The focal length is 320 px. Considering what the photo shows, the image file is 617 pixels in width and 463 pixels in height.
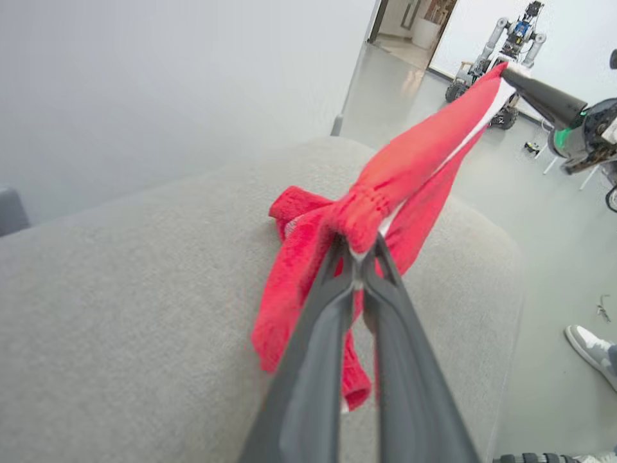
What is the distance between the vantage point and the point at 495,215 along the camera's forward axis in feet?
5.018

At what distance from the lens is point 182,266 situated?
334 mm

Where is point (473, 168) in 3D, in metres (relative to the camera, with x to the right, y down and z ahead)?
(1.084, -0.412, 1.930)

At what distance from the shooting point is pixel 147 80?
61.5cm

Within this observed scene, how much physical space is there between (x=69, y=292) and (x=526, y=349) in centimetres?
112.7

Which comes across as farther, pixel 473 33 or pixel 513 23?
pixel 473 33

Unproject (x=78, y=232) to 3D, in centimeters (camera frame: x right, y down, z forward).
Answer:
(-23.4, 0.1, 34.6)

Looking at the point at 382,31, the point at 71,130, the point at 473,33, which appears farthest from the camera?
the point at 382,31

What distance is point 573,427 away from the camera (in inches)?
29.28

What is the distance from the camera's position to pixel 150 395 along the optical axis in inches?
9.69

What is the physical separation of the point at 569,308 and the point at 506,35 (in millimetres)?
2785

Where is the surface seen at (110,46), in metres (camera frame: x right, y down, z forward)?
(-0.326, -0.305, 0.537)

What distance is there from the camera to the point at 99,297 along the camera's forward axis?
0.293 m

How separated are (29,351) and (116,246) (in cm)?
11.6

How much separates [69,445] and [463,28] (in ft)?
14.803

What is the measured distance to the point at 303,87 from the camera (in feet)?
3.091

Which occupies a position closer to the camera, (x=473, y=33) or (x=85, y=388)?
(x=85, y=388)

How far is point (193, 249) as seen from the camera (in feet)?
1.160

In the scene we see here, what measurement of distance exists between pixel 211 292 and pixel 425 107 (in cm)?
299.1

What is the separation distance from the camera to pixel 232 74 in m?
0.742

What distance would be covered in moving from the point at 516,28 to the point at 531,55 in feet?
0.891

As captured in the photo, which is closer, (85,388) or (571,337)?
(85,388)

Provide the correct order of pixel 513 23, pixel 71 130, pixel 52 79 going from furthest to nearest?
pixel 513 23 → pixel 71 130 → pixel 52 79
